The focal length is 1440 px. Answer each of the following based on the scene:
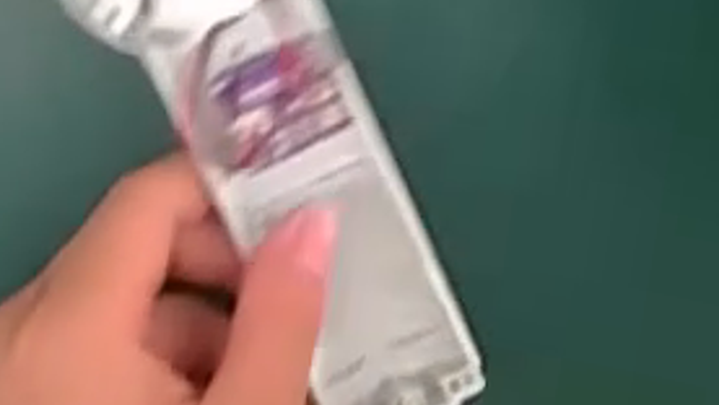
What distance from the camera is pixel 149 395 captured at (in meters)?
0.326

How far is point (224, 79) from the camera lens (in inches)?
13.56

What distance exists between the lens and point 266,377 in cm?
33.9

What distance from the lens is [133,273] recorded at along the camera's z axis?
0.332 m

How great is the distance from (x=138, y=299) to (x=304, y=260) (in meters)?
0.042

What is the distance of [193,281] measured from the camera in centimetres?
37.0

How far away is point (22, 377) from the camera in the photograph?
317 mm

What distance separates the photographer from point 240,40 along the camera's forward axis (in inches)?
13.81

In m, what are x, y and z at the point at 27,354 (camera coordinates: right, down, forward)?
(-0.073, 0.033, 0.317)

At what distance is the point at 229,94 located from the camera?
345 mm

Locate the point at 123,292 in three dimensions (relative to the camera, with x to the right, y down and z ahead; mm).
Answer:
(-54, 20, 328)

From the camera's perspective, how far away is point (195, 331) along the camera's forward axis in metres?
0.373

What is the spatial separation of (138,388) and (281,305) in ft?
0.131

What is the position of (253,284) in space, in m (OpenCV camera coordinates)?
(-0.025, 0.019, 0.343)
